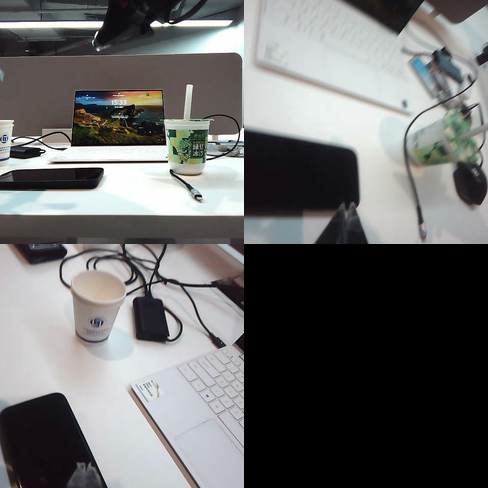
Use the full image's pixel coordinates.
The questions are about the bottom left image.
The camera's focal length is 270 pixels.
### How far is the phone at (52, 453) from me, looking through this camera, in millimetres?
roughly 294 mm

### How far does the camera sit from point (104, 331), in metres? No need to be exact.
roughly 0.39 m

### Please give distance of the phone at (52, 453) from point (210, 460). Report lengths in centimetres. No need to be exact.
roughly 18 cm

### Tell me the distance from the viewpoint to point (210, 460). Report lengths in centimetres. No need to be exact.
roughly 33 cm

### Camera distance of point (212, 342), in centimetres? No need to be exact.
roughly 48 cm

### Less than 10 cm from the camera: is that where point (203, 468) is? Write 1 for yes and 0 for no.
0

